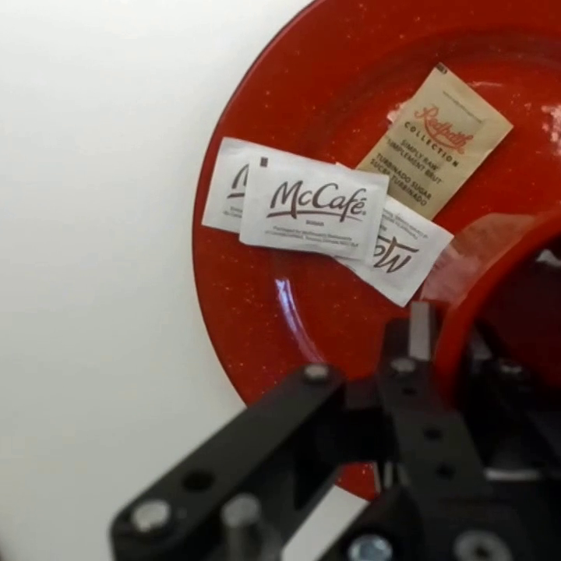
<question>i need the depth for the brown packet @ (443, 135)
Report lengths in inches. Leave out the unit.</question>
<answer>10.0</answer>
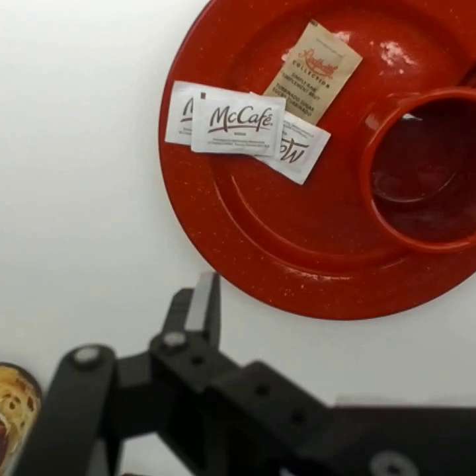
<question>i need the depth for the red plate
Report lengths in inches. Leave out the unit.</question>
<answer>14.8</answer>
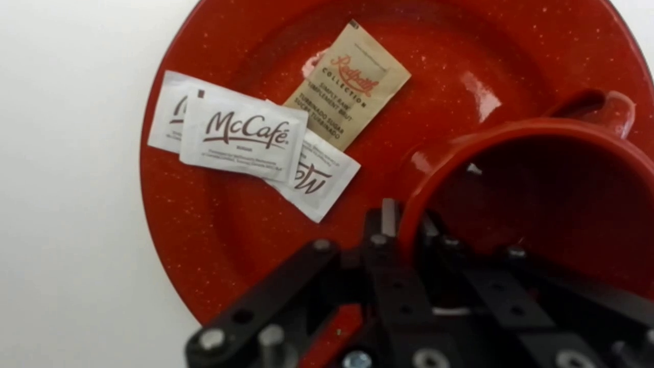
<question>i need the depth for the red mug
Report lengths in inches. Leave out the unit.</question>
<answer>8.0</answer>
